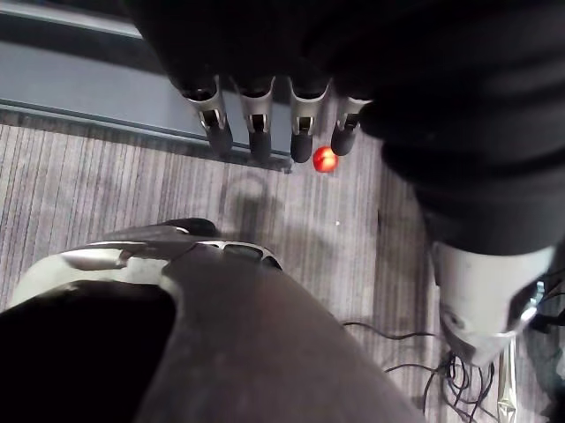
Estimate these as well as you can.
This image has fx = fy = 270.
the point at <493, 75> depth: 4.8 cm
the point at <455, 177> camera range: 6.3 cm
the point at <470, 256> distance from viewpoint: 8.2 cm
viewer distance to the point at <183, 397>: 6.5 cm
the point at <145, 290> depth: 11.8 cm
